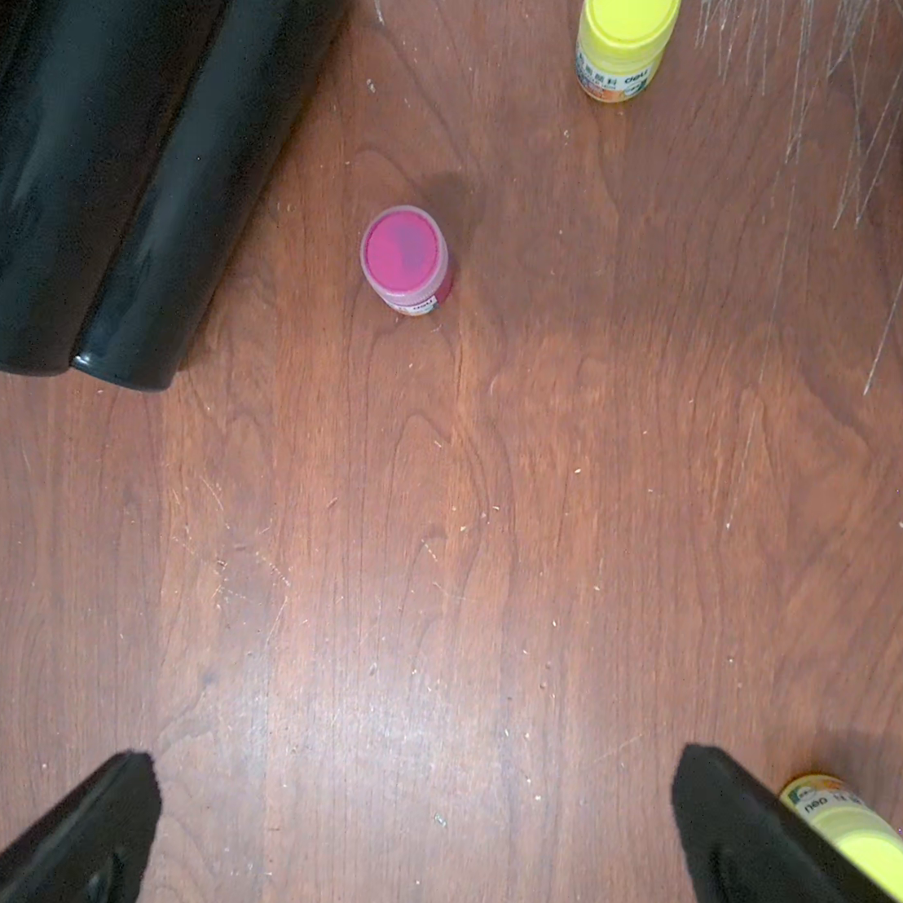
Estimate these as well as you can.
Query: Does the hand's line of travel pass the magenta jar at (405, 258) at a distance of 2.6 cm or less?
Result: no
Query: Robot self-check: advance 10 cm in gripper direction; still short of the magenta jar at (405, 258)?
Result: yes
